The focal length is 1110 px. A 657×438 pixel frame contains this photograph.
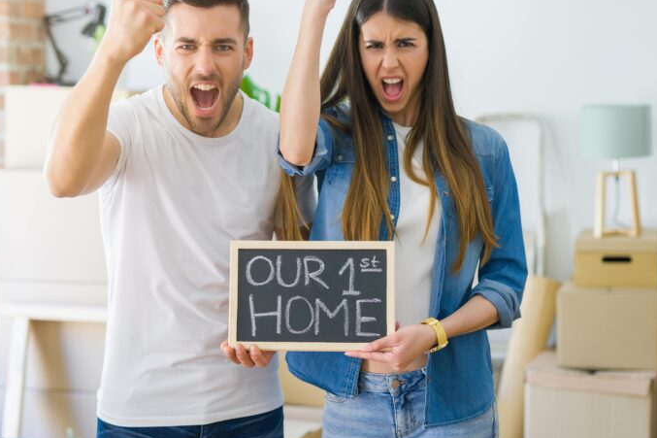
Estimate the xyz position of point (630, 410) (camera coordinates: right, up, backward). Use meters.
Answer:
(0.97, -0.62, -3.59)

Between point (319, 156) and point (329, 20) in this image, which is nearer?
point (319, 156)

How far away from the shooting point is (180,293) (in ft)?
6.24

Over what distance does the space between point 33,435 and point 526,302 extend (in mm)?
1860

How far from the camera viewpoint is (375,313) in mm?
1849

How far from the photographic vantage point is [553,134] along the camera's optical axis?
165 inches

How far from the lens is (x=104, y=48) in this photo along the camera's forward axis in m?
1.74

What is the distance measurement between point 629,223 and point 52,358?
2163mm

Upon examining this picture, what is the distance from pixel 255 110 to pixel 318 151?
0.21 m

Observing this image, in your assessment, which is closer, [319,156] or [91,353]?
[319,156]

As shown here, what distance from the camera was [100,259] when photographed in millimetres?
3932

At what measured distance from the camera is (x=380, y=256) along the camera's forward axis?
185 cm

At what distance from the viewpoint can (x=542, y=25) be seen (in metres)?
4.16

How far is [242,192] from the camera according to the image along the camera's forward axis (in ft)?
6.42

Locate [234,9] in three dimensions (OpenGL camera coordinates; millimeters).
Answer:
(-160, 356, -1903)

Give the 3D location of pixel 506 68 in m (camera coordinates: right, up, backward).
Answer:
(0.67, 0.56, -4.21)

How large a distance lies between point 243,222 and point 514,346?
2.25 metres

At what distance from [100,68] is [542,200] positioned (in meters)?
2.70

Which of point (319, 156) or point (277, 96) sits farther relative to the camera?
point (277, 96)

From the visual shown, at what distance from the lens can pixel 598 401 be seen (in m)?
3.62

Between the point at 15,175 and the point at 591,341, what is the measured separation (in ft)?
6.81
